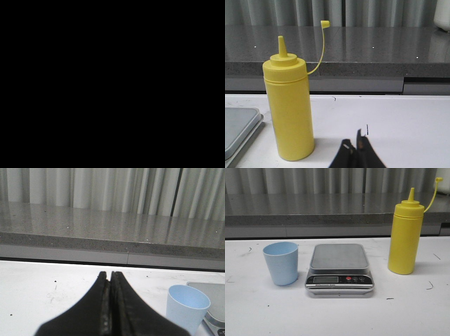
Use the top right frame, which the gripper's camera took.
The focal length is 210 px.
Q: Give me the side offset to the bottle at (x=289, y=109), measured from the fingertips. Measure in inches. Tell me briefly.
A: From here, 3.8in to the left.
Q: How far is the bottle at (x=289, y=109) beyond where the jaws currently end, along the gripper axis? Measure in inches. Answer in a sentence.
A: It's 7.7in.
